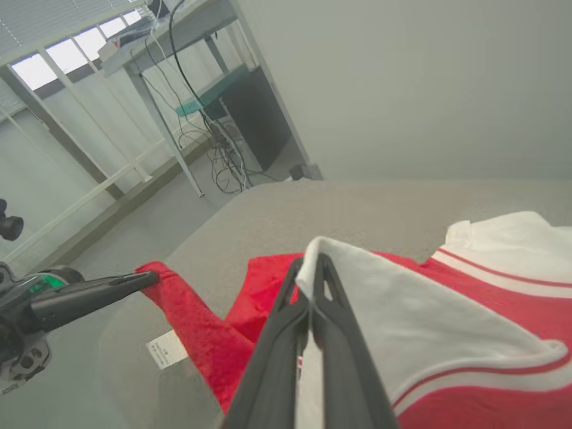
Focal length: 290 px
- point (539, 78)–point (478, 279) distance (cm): 40
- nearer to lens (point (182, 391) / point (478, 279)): point (478, 279)
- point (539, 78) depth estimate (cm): 45
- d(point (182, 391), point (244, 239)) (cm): 27
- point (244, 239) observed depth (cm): 57
